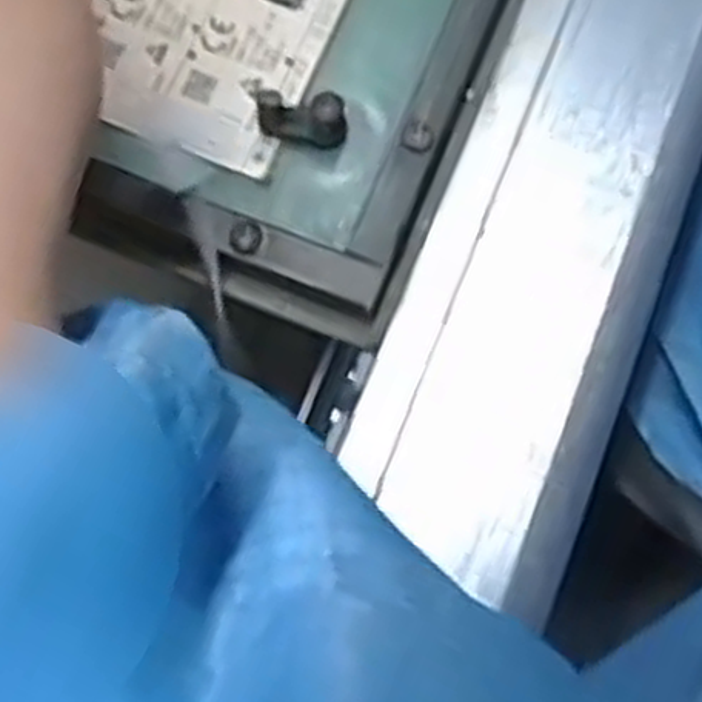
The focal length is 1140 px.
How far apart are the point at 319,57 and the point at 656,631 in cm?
29.2

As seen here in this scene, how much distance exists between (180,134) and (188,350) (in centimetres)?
12.7

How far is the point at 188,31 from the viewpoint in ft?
0.867

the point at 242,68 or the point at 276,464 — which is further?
the point at 242,68

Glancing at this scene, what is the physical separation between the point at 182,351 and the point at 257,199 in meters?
0.117

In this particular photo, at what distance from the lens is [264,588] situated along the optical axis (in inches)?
6.65

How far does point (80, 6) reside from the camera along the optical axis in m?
0.174

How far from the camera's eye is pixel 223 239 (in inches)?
9.47

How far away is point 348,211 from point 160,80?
0.055m

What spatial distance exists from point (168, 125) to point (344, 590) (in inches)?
5.23

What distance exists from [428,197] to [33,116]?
0.107 meters

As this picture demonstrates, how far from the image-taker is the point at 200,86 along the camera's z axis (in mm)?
261

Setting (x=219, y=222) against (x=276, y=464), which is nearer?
(x=276, y=464)

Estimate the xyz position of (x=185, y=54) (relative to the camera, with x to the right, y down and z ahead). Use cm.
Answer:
(-3.9, -7.0, 26.3)

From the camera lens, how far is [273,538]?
0.175 meters

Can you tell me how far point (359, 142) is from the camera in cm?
25.8

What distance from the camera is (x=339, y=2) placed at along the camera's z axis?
10.58 inches

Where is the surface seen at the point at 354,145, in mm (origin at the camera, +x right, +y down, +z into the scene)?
(1, -47, 258)

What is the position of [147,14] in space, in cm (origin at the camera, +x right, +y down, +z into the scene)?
(-4.9, -8.1, 26.5)

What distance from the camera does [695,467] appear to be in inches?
18.05
